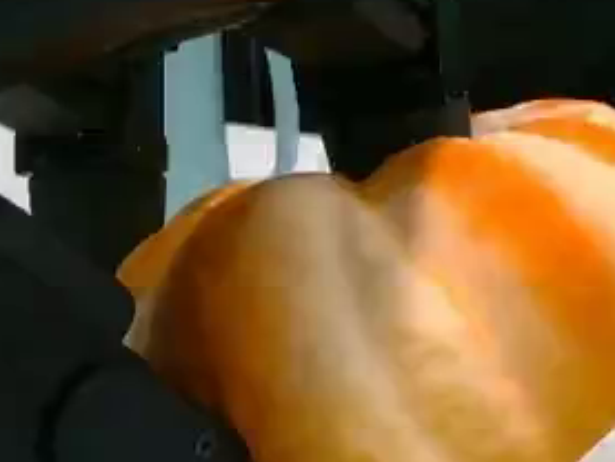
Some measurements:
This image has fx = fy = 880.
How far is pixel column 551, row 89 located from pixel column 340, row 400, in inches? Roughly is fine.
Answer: 22 inches
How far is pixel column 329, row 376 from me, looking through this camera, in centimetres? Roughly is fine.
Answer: 10 centimetres
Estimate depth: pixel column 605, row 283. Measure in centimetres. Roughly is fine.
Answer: 11 centimetres
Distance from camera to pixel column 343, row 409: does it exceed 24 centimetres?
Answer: nope
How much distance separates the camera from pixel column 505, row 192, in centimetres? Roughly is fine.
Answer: 11 centimetres
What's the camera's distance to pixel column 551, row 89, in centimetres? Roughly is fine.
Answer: 61 centimetres
